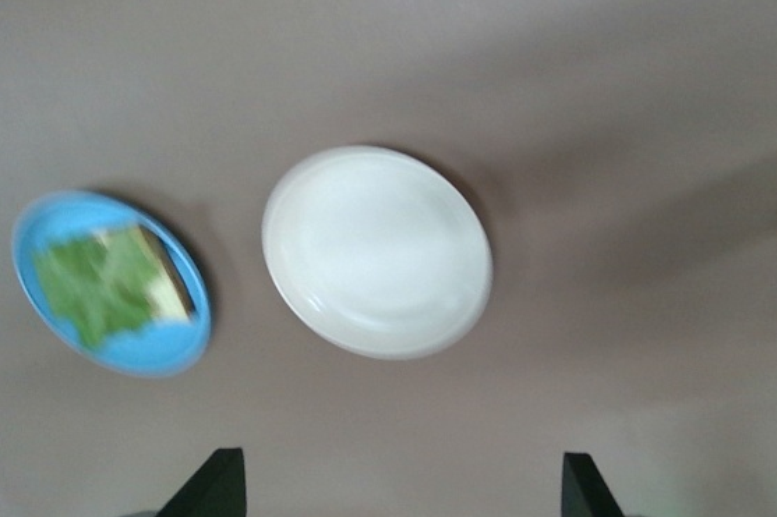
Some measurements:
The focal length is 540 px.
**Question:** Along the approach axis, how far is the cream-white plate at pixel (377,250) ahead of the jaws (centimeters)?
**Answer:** Moving straight along its axis, the tool tip reaches the level of the cream-white plate at pixel (377,250) after 32.7cm.

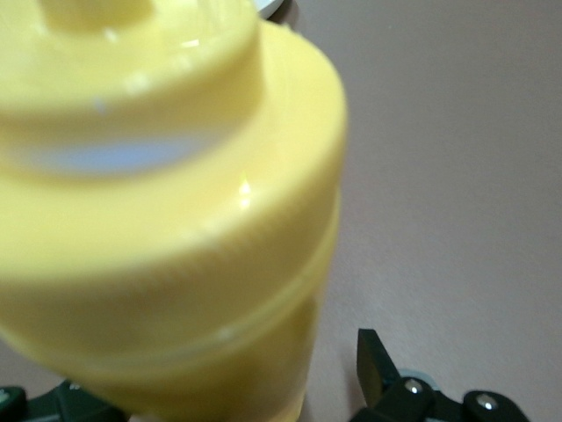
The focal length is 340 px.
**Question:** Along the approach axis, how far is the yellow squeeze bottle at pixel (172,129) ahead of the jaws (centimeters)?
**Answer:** Moving straight along its axis, the tool tip reaches the level of the yellow squeeze bottle at pixel (172,129) after 1.2cm.

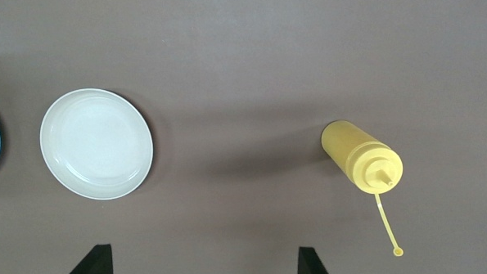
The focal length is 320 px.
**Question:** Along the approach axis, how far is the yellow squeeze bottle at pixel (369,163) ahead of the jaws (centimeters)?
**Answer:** Moving straight along its axis, the tool tip reaches the level of the yellow squeeze bottle at pixel (369,163) after 21.9cm.

